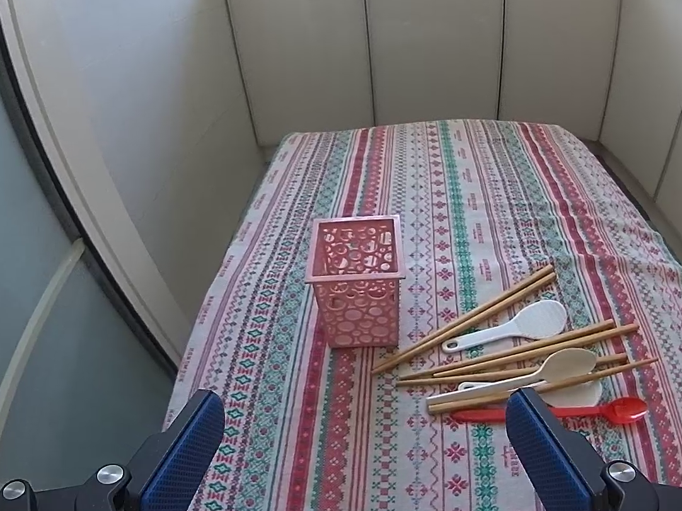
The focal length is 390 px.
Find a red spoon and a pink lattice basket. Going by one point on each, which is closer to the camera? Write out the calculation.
Red spoon: at (621, 411), depth ≈ 28.8 cm
Pink lattice basket: at (355, 254), depth ≈ 37.1 cm
Compare the depths: 28.8 < 37.1
Closer: red spoon
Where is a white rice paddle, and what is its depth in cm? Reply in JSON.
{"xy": [541, 320], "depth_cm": 37.3}
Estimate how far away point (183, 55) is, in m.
0.695
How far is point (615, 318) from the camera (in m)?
0.368
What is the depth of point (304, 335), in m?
0.385
